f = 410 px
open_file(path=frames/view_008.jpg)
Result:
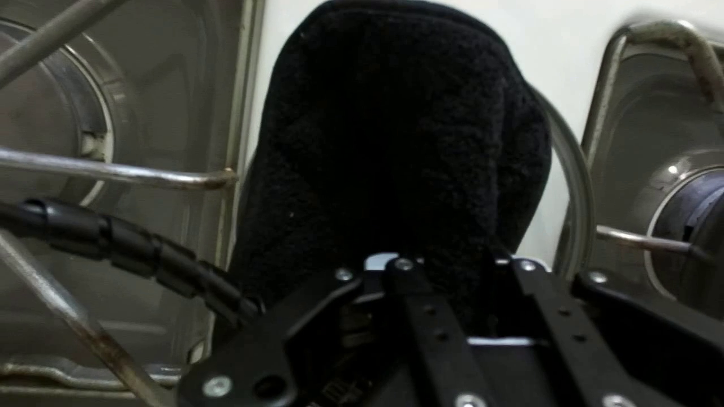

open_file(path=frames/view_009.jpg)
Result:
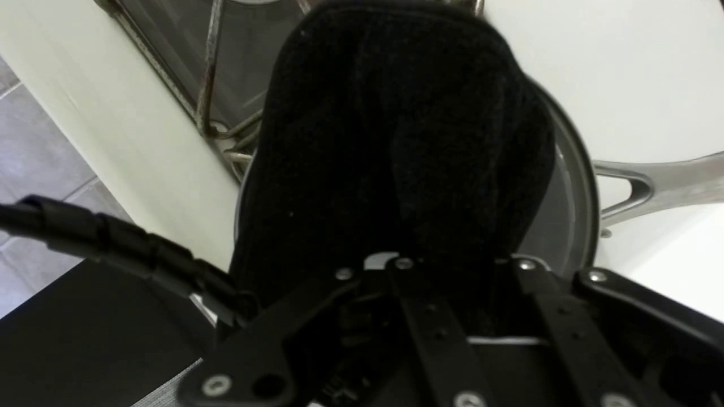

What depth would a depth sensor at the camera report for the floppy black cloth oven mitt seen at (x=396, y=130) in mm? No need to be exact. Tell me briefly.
It's about 142 millimeters away.

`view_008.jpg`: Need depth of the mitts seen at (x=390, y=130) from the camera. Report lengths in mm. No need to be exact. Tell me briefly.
Roughly 139 millimeters from the viewpoint.

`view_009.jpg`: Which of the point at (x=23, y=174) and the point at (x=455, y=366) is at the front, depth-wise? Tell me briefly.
Pretty sure it's the point at (x=455, y=366).

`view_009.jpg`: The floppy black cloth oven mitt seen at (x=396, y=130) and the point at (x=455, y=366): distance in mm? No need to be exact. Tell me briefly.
It comes to 85 millimeters.

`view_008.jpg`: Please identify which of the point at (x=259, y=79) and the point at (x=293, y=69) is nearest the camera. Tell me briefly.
That would be the point at (x=293, y=69).

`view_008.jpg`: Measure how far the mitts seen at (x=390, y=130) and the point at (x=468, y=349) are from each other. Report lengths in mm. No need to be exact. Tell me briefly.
It comes to 80 millimeters.

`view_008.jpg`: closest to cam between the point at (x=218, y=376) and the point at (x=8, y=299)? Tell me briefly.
I'd say the point at (x=218, y=376).

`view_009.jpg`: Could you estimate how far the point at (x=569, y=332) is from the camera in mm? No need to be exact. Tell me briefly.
I'd estimate 89 millimeters.

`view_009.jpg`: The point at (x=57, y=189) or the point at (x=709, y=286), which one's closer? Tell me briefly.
The point at (x=709, y=286) is closer.

